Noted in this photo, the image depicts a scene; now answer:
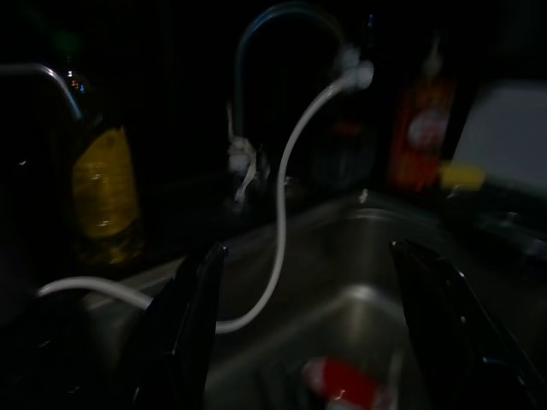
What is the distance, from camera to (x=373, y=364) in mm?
555

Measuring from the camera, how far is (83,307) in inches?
14.67

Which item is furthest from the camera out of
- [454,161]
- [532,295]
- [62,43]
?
[454,161]

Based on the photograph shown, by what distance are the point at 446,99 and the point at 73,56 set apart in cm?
56.1

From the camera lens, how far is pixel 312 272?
23.91 inches

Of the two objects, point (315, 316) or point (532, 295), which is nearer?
point (532, 295)

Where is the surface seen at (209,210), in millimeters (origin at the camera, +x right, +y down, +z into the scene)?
(-103, 10, 538)

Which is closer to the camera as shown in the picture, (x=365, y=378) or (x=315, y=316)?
(x=365, y=378)

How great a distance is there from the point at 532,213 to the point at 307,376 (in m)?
0.453

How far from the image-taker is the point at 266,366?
529mm

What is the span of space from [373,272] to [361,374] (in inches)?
7.72

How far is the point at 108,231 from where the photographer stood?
41.9 cm

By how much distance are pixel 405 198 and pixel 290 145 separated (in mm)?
270

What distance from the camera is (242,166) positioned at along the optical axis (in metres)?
0.498

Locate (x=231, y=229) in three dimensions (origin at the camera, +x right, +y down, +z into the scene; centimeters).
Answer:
(-6.6, 3.7, 50.6)

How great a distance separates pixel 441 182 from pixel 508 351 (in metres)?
0.658

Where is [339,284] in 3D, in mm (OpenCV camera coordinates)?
(121, 152, 654)

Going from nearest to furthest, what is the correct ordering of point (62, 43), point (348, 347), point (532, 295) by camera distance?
1. point (62, 43)
2. point (532, 295)
3. point (348, 347)

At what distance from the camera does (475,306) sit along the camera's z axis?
7.2 centimetres

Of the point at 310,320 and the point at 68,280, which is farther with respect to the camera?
the point at 310,320

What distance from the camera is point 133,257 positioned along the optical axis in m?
0.436

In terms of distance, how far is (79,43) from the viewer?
0.335 meters
